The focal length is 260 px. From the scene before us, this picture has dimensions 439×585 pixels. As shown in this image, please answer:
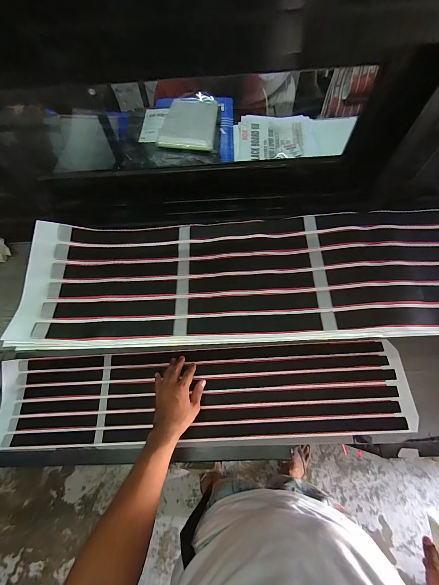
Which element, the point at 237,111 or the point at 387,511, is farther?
the point at 387,511

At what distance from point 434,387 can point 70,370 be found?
901 millimetres

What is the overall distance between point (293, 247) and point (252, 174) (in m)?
0.164

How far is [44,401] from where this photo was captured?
26.15 inches

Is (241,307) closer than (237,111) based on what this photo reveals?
Yes

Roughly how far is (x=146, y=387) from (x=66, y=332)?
1.132ft

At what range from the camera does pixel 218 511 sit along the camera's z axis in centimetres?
47.8

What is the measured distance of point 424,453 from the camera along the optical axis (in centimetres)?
57.7

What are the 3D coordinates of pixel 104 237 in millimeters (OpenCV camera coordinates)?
(-213, -101, 474)

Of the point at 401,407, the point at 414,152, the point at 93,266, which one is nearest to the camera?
the point at 414,152

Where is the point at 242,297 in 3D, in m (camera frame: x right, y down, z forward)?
(0.038, 0.008, 0.416)

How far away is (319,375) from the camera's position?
667 mm

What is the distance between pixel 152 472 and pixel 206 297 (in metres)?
0.314

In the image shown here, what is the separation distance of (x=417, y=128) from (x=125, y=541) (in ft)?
2.118

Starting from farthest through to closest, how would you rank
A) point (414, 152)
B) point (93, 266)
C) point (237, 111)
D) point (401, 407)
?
point (237, 111), point (401, 407), point (93, 266), point (414, 152)

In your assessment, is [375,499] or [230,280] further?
[375,499]

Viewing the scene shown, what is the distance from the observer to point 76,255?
1.472 ft

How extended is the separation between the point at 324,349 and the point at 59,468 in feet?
4.676

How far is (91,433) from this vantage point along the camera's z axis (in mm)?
612

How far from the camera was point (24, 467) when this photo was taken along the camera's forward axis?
4.240 feet

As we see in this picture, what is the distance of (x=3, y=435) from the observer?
2.046 feet

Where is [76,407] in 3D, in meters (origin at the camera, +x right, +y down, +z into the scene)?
(-0.360, 0.290, 0.646)

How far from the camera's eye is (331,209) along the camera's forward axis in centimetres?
46.3
